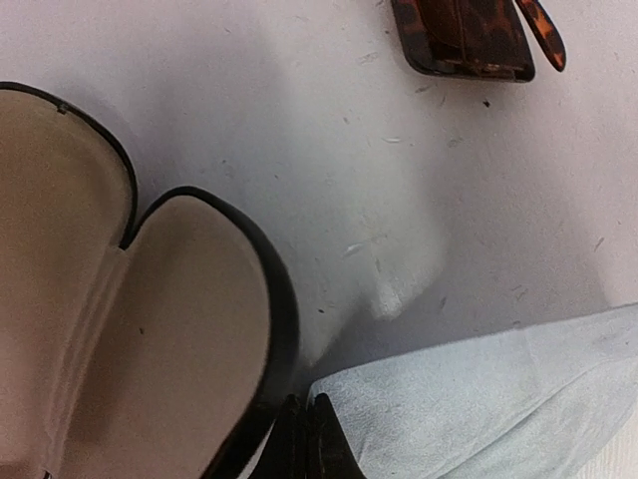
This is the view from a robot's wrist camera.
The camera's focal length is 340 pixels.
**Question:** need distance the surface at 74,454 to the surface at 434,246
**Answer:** 14.4 centimeters

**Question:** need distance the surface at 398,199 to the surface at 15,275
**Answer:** 13.0 centimeters

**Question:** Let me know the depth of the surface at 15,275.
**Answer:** 8.8 centimeters

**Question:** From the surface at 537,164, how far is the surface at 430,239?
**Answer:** 4.7 centimeters

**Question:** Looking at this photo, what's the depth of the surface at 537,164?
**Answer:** 9.3 centimeters

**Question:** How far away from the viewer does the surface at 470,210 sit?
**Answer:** 9.4 centimeters

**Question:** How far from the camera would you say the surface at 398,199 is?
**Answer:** 9.3 centimeters

